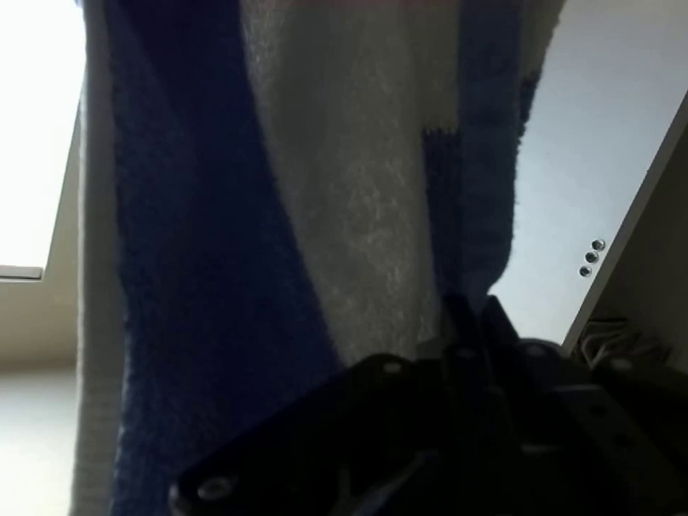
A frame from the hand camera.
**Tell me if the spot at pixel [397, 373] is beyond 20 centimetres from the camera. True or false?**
False.

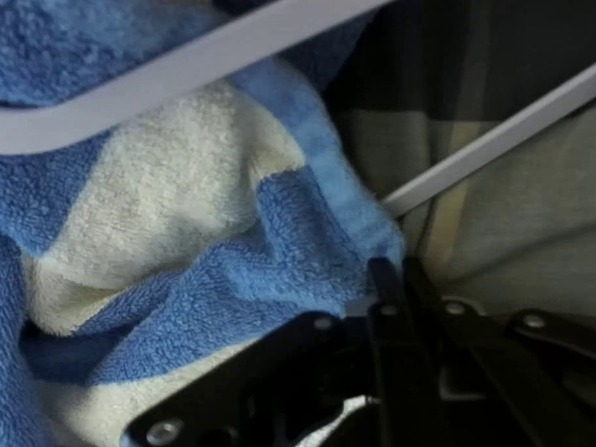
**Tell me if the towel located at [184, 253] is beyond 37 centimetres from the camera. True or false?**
False.

